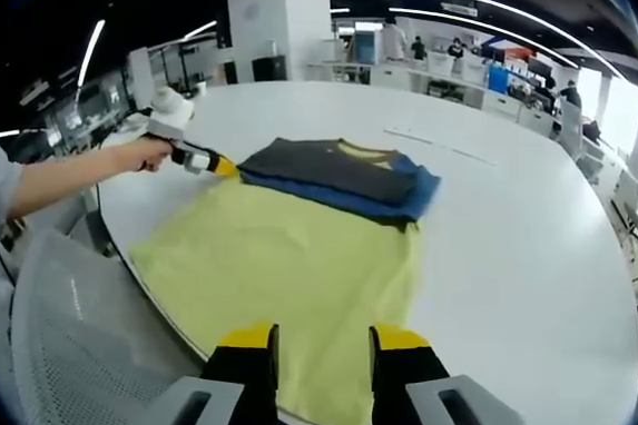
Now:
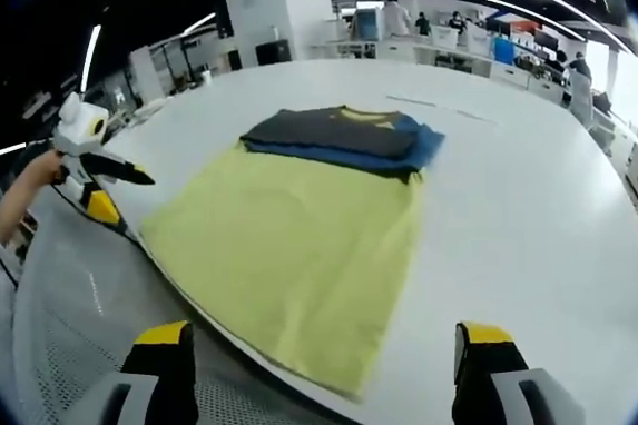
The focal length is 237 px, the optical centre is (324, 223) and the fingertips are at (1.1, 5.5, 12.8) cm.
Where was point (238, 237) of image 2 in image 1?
[237, 280]
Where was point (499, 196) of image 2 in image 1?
[491, 244]
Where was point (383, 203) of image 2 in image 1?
[380, 253]
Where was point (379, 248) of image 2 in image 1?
[378, 302]
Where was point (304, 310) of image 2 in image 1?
[306, 361]
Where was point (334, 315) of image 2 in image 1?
[335, 367]
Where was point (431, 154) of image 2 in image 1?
[428, 199]
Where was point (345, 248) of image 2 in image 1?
[344, 301]
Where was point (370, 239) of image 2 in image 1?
[368, 292]
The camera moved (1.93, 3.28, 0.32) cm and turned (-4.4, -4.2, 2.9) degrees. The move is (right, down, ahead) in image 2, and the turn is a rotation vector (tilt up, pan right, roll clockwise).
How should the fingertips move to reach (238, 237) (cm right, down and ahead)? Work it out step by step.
Match in image 1: (237, 280)
Lens distortion: too large to triangulate
Estimated depth: about 24.7 cm
Right of the camera: about -9.4 cm
Down from the camera: about 1.5 cm
From the fingertips = (right, down, depth) - fingertips = (-9.4, 1.5, 24.7) - (1.1, 5.5, 12.8) = (-10.5, -4.0, 11.9) cm
Would the fingertips close on that exact spot? no
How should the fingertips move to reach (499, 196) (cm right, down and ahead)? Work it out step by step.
Match in image 1: (491, 244)
Lens distortion: too large to triangulate
Estimated depth: about 23.8 cm
Right of the camera: about 22.2 cm
Down from the camera: about -3.5 cm
From the fingertips = (right, down, depth) - fingertips = (22.2, -3.5, 23.8) - (1.1, 5.5, 12.8) = (21.1, -9.0, 11.0) cm
Would the fingertips close on that exact spot? no
